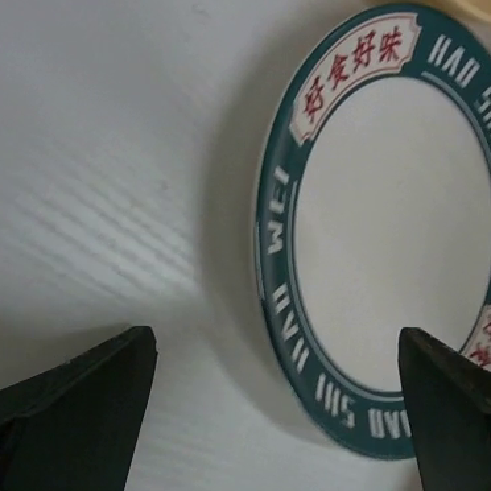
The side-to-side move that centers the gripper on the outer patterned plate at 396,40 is 4 centimeters to the right.
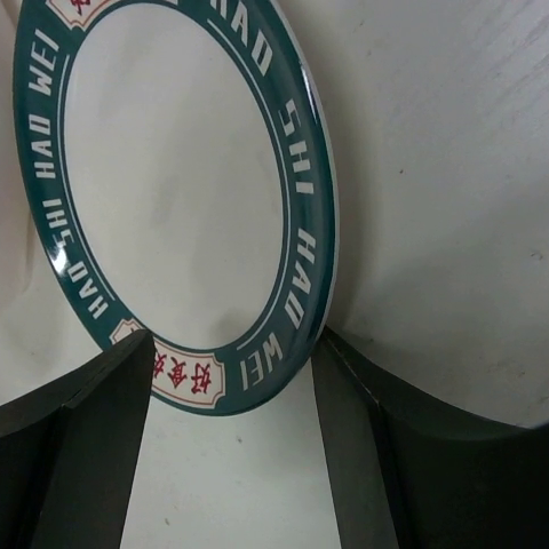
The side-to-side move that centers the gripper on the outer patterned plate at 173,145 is 2 centimeters to the left.
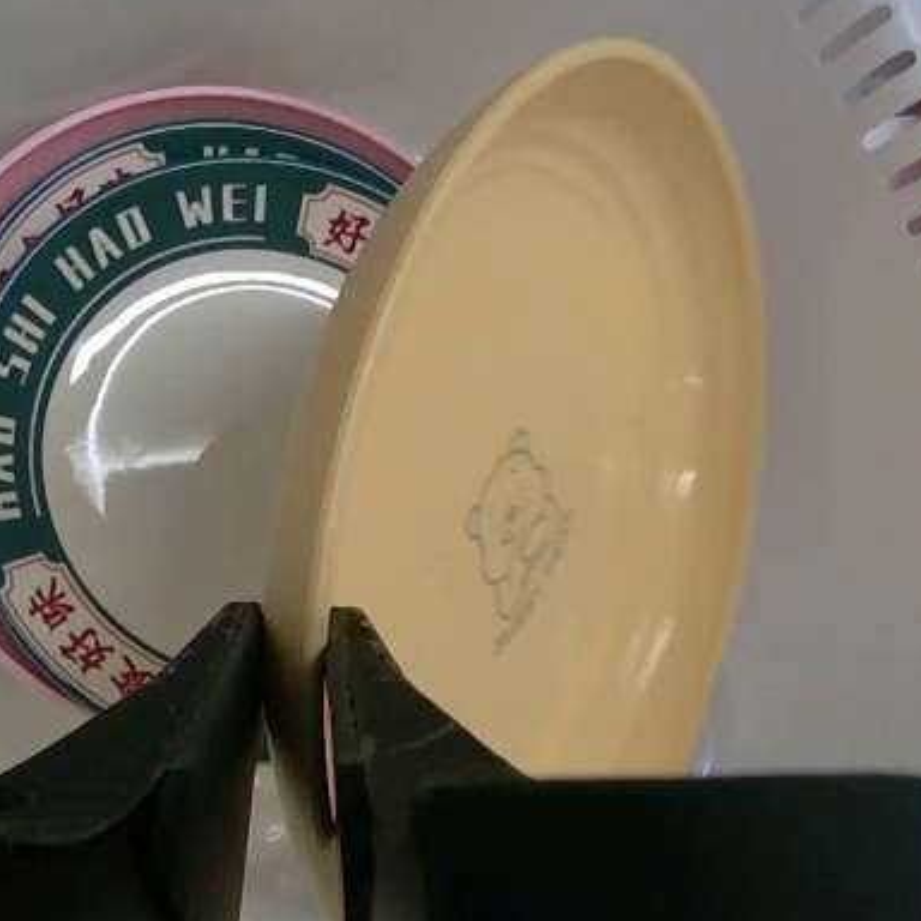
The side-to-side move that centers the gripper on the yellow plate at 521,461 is 4 centimeters to the right.
